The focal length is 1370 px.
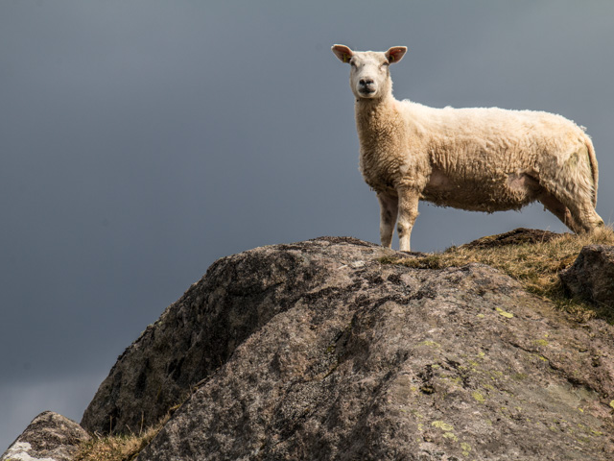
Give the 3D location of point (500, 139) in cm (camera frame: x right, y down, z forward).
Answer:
(338, -159, 2394)

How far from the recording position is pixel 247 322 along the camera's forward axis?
15.0 m

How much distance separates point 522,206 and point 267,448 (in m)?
15.5

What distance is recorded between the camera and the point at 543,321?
456 inches

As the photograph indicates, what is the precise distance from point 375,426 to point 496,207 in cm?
1680

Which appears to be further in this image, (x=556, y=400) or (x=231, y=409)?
(x=231, y=409)

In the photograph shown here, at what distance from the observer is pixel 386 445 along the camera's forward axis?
27.3 feet

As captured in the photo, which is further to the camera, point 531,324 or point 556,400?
point 531,324

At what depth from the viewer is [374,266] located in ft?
47.4

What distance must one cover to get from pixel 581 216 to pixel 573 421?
15.7 m

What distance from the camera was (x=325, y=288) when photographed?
13688mm

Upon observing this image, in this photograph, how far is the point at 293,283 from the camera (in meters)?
14.6

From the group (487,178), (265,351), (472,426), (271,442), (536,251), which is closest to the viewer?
(472,426)

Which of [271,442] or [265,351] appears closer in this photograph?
[271,442]

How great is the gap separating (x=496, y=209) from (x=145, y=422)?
35.1 ft

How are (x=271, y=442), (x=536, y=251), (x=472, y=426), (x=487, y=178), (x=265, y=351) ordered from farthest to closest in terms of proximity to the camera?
(x=487, y=178) > (x=536, y=251) > (x=265, y=351) > (x=271, y=442) > (x=472, y=426)

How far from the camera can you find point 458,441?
8.34 m

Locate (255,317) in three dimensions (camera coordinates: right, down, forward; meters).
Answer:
(-0.56, 0.94, 14.80)

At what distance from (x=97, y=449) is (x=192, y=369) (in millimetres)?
1405

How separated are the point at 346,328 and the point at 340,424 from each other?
8.63 feet

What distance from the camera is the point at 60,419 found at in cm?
1683

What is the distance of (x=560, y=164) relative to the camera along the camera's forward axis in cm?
2421

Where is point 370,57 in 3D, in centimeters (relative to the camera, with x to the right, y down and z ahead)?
(112, -305, 2408)
